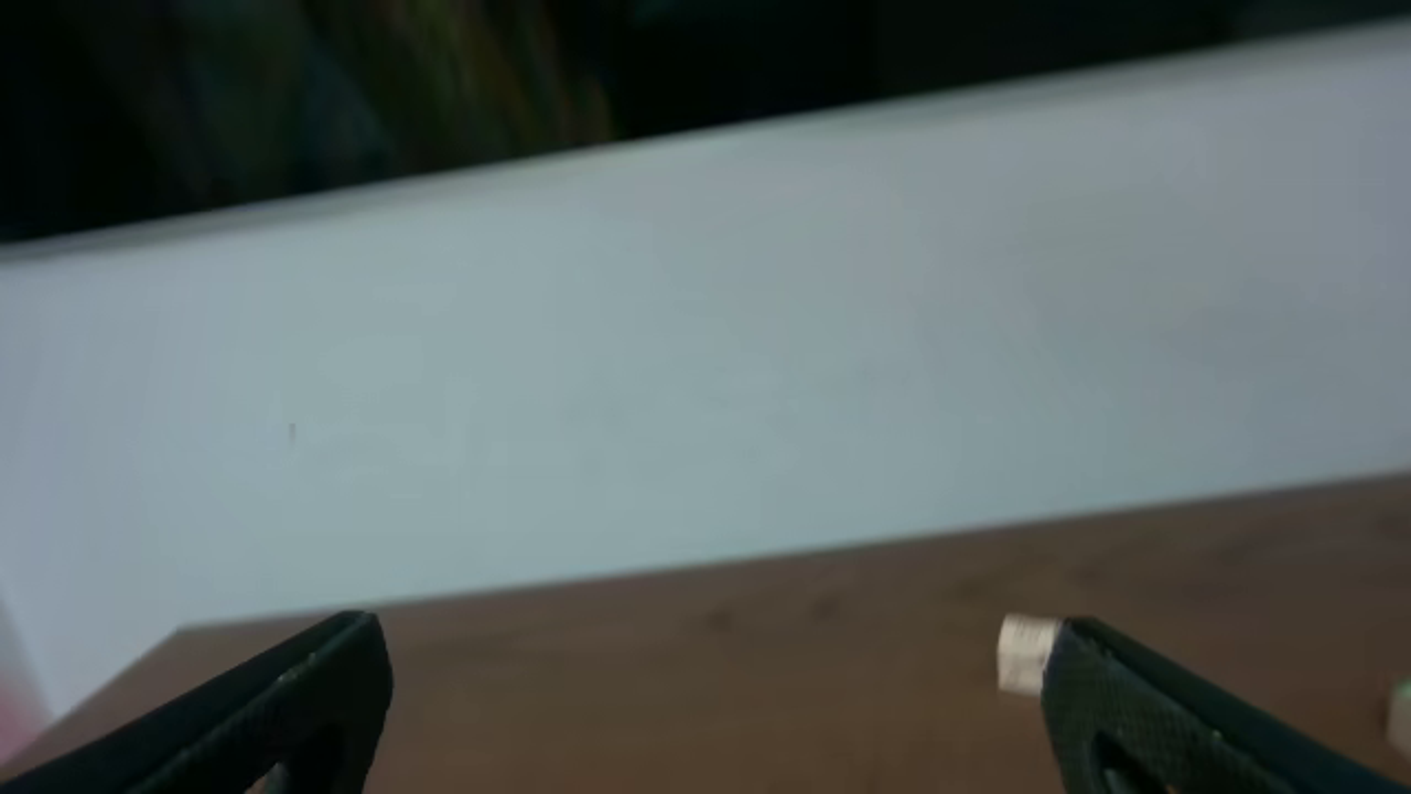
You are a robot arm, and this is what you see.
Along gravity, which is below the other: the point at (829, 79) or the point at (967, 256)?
The point at (967, 256)
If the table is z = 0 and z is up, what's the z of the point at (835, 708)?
0.00 m
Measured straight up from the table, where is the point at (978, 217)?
0.27 m
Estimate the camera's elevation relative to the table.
0.31 m
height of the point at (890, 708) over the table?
0.00 m
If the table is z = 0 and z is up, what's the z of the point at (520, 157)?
0.38 m
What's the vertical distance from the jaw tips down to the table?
0.25 m
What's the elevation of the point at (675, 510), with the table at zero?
0.04 m
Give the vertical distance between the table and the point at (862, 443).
0.09 m
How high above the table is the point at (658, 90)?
0.42 m
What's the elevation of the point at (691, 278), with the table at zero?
0.26 m
